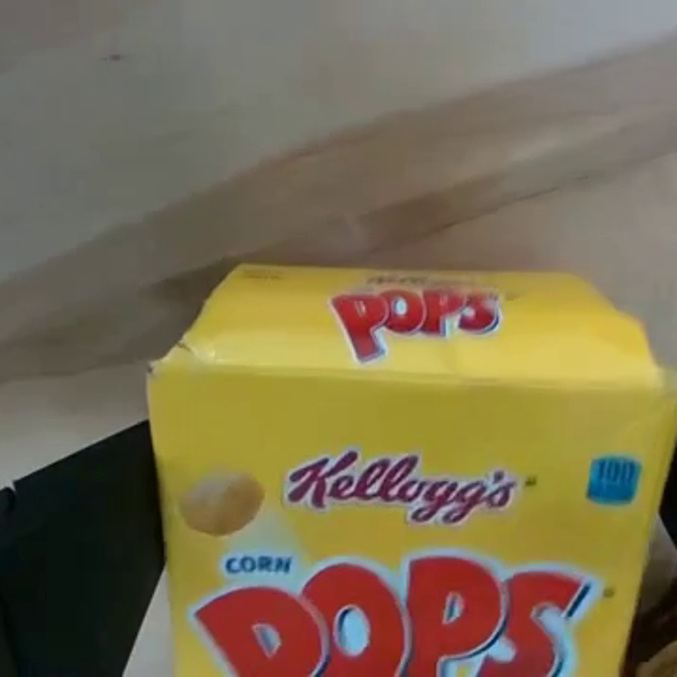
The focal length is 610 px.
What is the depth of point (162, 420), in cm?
8.2
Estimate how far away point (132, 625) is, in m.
0.084
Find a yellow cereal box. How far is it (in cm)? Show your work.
Pixel: (418, 420)
Opposite edges: (160, 471), (666, 471)
Span in pixels = 666 - 160 = 506 px
True span ~ 7.0 cm
Distance from the camera = focal length * true span / span in pixels = 610 * 7.0 / 506 = 8.4 cm
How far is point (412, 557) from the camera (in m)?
0.088
